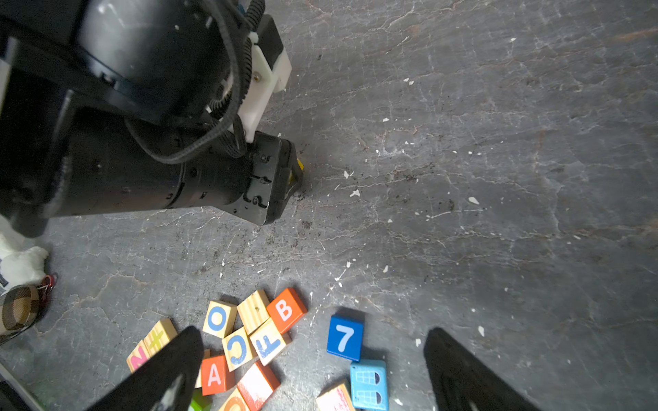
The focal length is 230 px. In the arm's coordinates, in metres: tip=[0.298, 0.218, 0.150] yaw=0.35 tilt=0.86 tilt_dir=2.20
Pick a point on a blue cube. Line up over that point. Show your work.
Blue cube: at (368, 386)
Where the gripper would land: (362, 314)
Offset right in the picture ≈ 0.005 m
Offset up in the picture ≈ -0.049 m
Picture right, in the arm's axes = (cos(yaw), sin(yaw)) = (cos(0.35), sin(0.35)) = (0.939, 0.343)
Picture up, in the arm's axes = (-sin(yaw), cos(yaw)) = (-0.343, 0.939)
Move = offset right × picture right + offset up × picture up = 0.005 × (0.939, 0.343) + (-0.049) × (-0.343, 0.939) = (0.022, -0.044) m
Goal = tip + move = (0.298, 0.218) + (0.022, -0.044) = (0.320, 0.174) m
Length of the move = √(0.022² + (-0.044)²) = 0.049 m
Lined up already (within 0.02 m)? 0.049 ≥ 0.02, so no
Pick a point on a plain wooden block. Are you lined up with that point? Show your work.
Plain wooden block: at (252, 309)
Where the gripper would land: (362, 314)
Offset right in the picture ≈ -0.112 m
Offset up in the picture ≈ 0.003 m
Picture right, in the arm's axes = (cos(yaw), sin(yaw)) = (cos(0.35), sin(0.35)) = (0.939, 0.343)
Picture up, in the arm's axes = (-sin(yaw), cos(yaw)) = (-0.343, 0.939)
Move = offset right × picture right + offset up × picture up = -0.112 × (0.939, 0.343) + 0.003 × (-0.343, 0.939) = (-0.106, -0.036) m
Goal = tip + move = (0.298, 0.218) + (-0.106, -0.036) = (0.192, 0.182) m
Length of the move = √((-0.106)² + (-0.036)²) = 0.112 m
Lined up (within 0.02 m)? 0.112 ≥ 0.02, so no
